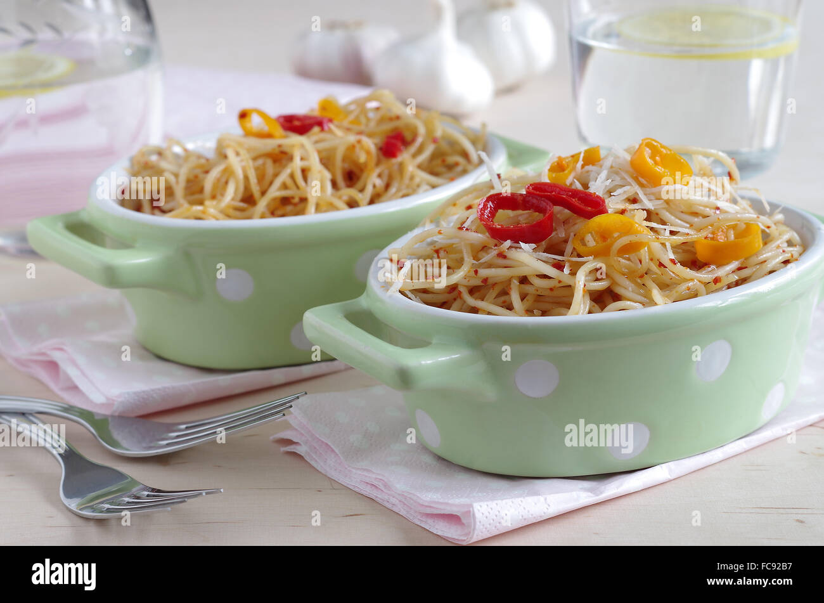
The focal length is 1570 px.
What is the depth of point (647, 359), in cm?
44.7
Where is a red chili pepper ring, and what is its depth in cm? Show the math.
Position in the image: (570, 198)
Opposite edges: (527, 184), (607, 210)
Span in the image = sqrt((607 - 527)^2 + (210 - 184)^2) = 84 px
Real span ≈ 2.6 cm
Distance = focal length * real span / span in the image = 1570 * 2.6 / 84 = 48.6 cm
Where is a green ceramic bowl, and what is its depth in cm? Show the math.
Position in the image: (234, 266)
Opposite edges: (36, 250), (543, 159)
Span in the image = sqrt((543 - 36)^2 + (250 - 159)^2) = 515 px
Real span ≈ 17.9 cm
Distance = focal length * real span / span in the image = 1570 * 17.9 / 515 = 54.6 cm
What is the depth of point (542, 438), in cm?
45.5
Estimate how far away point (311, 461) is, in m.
0.492
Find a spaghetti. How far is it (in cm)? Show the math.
Position in the image: (617, 258)
Opposite edges: (395, 267), (794, 231)
Span in the image = sqrt((794 - 395)^2 + (267 - 231)^2) = 401 px
Real span ≈ 12.1 cm
Distance = focal length * real span / span in the image = 1570 * 12.1 / 401 = 47.4 cm
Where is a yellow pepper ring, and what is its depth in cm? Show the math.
Position in the image: (609, 234)
Opposite edges: (572, 239), (650, 231)
Span in the image = sqrt((650 - 572)^2 + (239 - 231)^2) = 78 px
Real span ≈ 2.3 cm
Distance = focal length * real span / span in the image = 1570 * 2.3 / 78 = 46.3 cm
